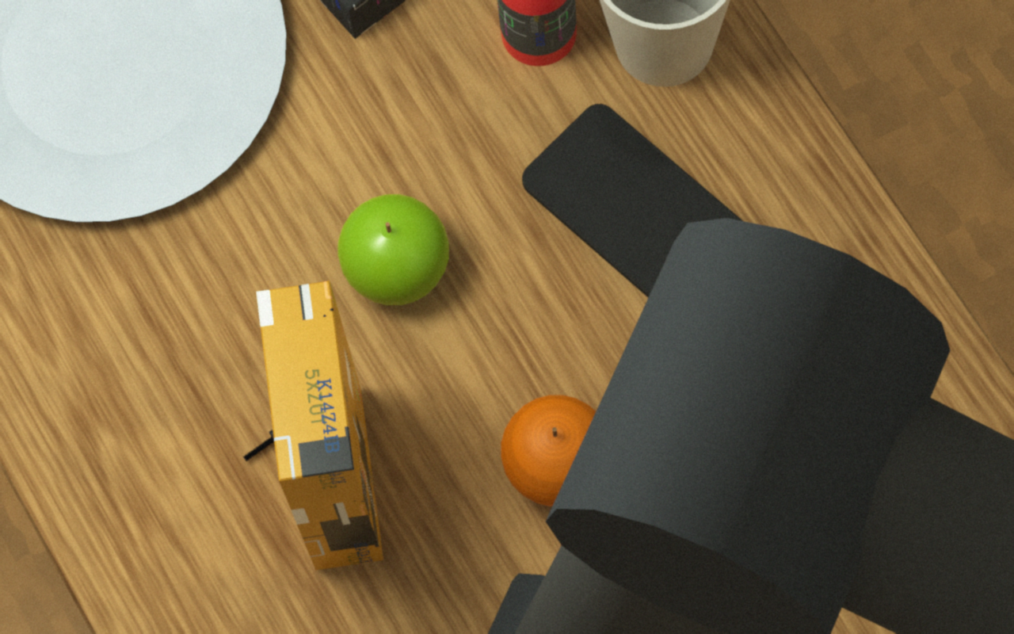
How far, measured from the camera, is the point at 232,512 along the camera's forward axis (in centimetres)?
167.6

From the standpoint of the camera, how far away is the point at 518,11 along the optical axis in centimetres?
169.7

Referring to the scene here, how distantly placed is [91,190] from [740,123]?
0.384 m

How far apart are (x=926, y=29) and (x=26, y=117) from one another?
1097mm

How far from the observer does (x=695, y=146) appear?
174.0cm

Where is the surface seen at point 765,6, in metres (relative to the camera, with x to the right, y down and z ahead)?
(0.231, -0.277, 2.643)

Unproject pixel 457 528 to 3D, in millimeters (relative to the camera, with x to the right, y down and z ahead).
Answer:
(-28, 119, 1666)

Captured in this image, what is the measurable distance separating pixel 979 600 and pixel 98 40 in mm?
974

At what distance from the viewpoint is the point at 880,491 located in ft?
2.974

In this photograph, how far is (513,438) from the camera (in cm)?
163.2

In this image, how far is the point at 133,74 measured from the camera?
5.801 ft

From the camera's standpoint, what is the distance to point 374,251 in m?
1.665

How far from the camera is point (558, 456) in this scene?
63.76 inches

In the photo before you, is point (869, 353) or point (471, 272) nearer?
point (869, 353)

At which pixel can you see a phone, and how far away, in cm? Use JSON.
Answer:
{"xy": [619, 193], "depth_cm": 172.3}

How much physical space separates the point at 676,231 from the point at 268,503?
28.2 centimetres

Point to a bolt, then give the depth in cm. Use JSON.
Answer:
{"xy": [260, 447], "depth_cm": 168.2}

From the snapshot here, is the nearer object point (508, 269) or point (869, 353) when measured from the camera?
point (869, 353)

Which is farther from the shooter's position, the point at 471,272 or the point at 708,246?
the point at 471,272
